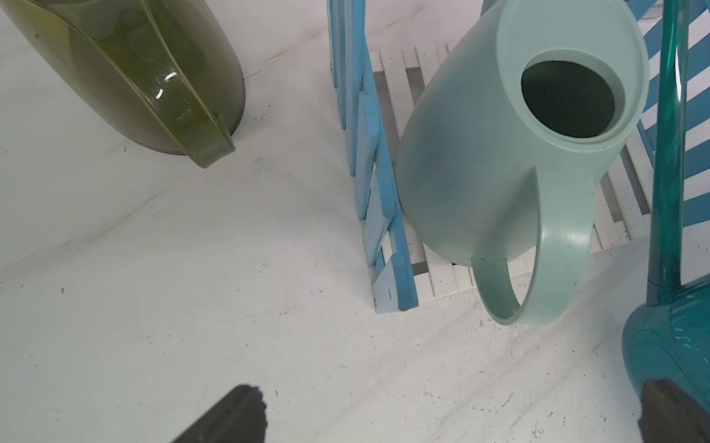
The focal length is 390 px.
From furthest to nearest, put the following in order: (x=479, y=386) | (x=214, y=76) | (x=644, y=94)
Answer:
1. (x=479, y=386)
2. (x=214, y=76)
3. (x=644, y=94)

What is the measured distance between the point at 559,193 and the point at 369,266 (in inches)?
7.21

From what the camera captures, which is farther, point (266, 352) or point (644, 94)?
point (266, 352)

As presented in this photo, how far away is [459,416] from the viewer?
1.003 feet

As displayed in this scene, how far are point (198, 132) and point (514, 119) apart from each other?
6.81 inches

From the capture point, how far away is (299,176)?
0.332m

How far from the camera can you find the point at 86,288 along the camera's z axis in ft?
1.034

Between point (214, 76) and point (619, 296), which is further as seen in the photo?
point (619, 296)

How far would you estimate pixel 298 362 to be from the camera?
0.310 m

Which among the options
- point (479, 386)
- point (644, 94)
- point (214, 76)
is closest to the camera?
point (644, 94)

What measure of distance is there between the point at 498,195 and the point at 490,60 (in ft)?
0.216

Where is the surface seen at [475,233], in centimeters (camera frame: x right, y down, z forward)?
(7.6, 0.6, 23.6)

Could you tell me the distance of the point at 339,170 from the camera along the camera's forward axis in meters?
0.334

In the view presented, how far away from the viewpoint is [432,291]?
0.308m

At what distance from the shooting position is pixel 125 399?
305 mm

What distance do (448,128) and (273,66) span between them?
0.207m

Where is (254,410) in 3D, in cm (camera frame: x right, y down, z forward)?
(-2.2, 4.0, 10.2)

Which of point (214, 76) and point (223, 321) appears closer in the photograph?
point (214, 76)

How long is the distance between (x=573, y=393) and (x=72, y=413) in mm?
355

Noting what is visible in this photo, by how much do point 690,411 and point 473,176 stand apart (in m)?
0.136

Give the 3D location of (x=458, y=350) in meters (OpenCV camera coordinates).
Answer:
(0.084, 0.095, 0.313)

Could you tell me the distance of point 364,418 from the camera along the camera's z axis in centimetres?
30.5

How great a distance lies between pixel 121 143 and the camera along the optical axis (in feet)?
1.091
